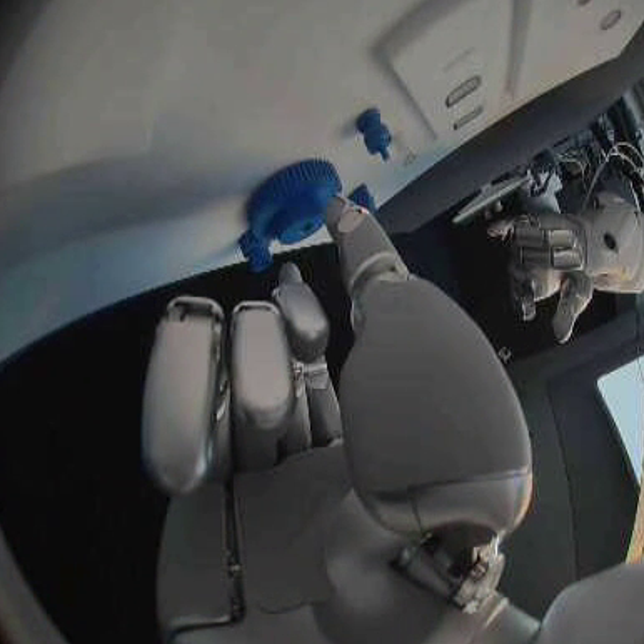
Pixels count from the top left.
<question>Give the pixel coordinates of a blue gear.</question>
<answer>(292, 199)</answer>
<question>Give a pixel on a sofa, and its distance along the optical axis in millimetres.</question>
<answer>Sofa not visible</answer>
